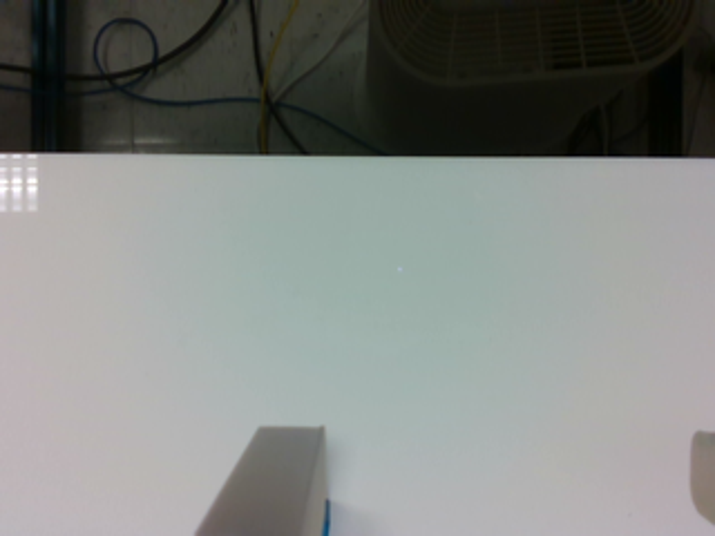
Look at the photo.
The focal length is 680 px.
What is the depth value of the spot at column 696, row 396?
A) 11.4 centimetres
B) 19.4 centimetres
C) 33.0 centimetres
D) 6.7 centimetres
C
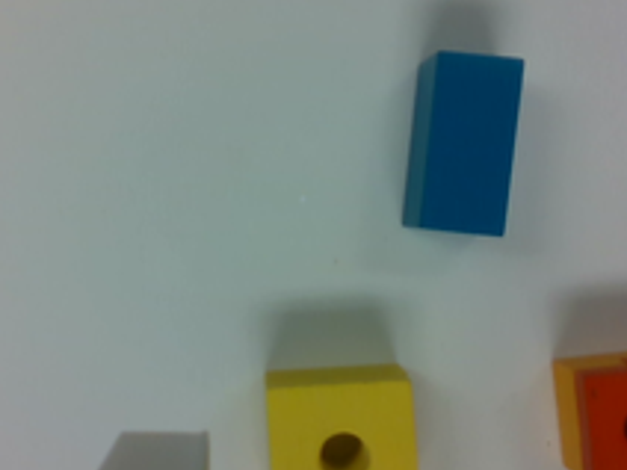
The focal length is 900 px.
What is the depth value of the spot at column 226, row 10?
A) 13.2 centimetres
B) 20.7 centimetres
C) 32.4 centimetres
C
